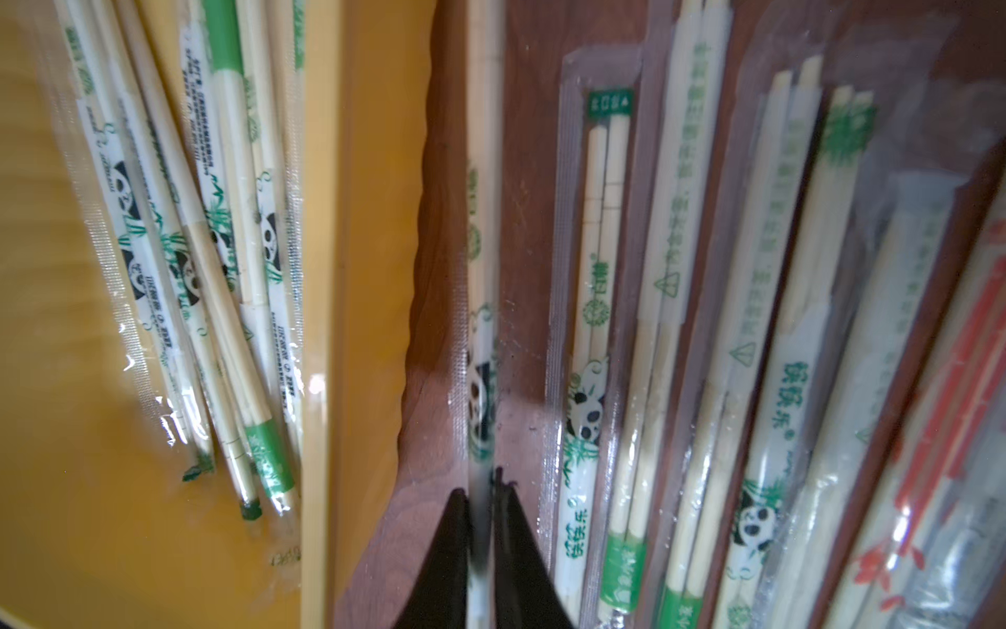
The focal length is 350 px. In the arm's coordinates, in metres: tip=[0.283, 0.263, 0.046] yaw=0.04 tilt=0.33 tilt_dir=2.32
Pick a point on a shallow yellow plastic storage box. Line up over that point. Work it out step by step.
Shallow yellow plastic storage box: at (127, 549)
Where the gripper would land: (510, 446)
Error right in the image ≈ -0.138 m
Error up in the image ≈ -0.041 m
Image right, in the arm's axes = (cos(yaw), sin(yaw)) = (cos(0.04), sin(0.04)) = (0.999, 0.040)
Image up, in the arm's axes = (-sin(yaw), cos(yaw)) = (-0.040, 0.999)
Move = error right · image right + error up · image up = -0.138 · (0.999, 0.040) + (-0.041) · (-0.040, 0.999) = (-0.136, -0.046) m
New position = tip + move = (0.283, 0.263) + (-0.136, -0.046) = (0.147, 0.217) m
Distance to move = √((-0.136)² + (-0.046)²) = 0.144 m
Already lined up (within 0.02 m)? 0.144 ≥ 0.02, so no
